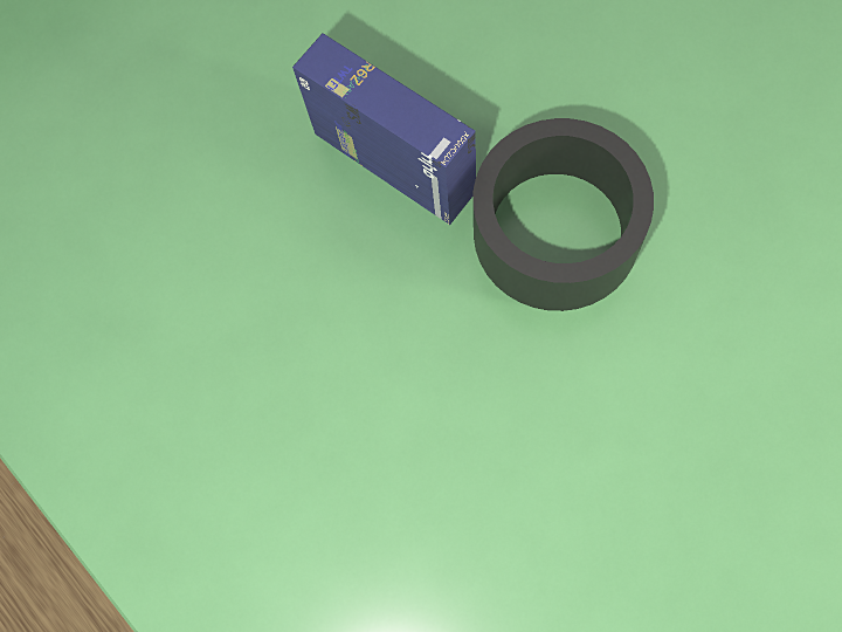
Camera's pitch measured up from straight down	18 degrees
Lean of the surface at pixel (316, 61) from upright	90 degrees
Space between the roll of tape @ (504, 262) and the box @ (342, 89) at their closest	0.5 centimeters
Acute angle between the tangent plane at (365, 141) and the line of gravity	0 degrees
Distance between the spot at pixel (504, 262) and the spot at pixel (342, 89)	12.8 centimeters
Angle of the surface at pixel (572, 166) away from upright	0 degrees
